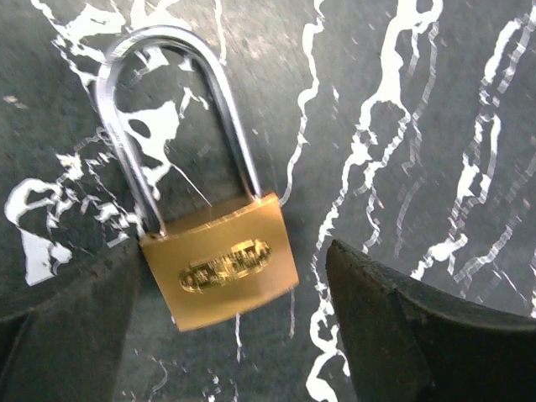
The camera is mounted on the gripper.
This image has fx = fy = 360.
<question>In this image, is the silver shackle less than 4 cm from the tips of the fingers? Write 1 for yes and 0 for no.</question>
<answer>0</answer>
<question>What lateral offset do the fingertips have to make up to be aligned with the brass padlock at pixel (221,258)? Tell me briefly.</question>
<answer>Approximately 0.4 cm left.</answer>
